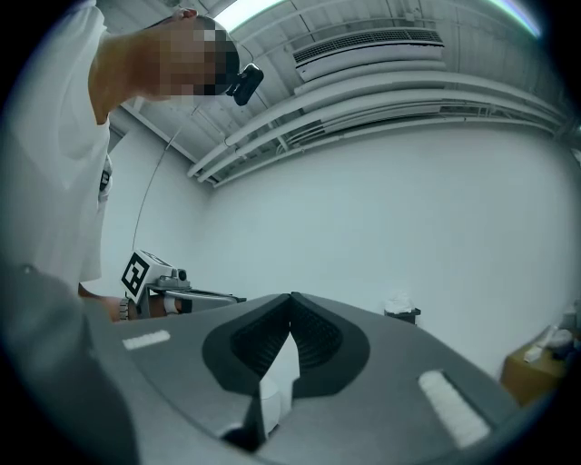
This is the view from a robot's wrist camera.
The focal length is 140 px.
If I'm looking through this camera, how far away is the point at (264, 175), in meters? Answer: 1.578
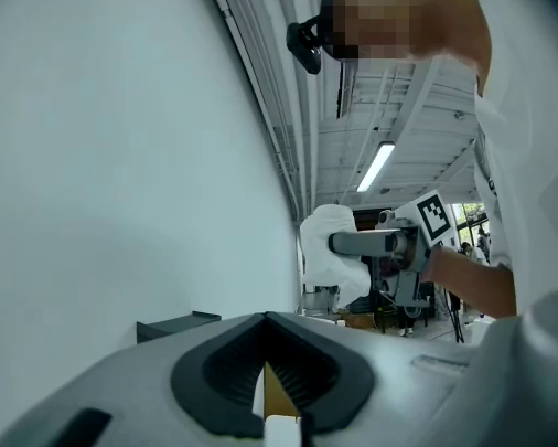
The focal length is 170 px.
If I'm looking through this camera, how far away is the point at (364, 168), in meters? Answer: 2.560
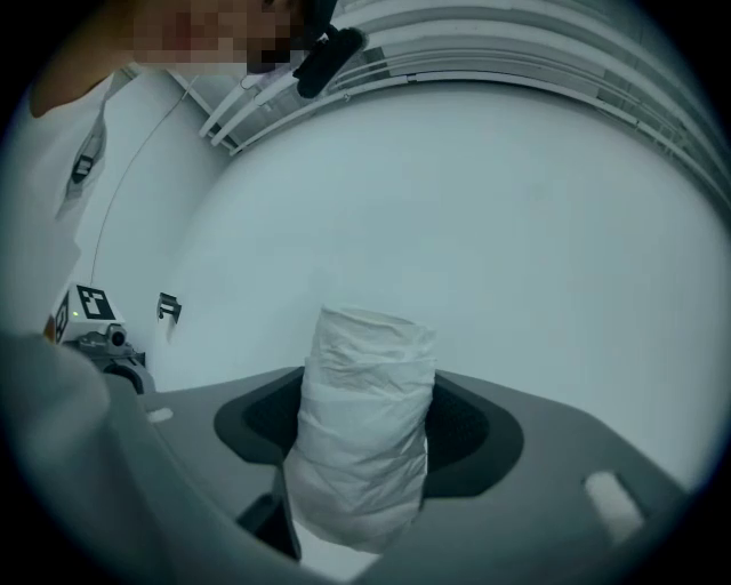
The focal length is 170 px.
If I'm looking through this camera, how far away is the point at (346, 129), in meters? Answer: 0.625
